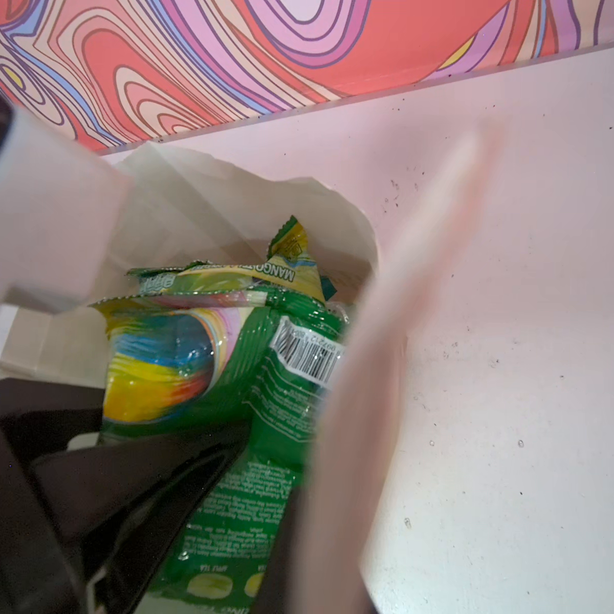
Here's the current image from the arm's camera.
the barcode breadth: 0.7 inches
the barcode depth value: 5.5 inches
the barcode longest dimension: 1.1 inches
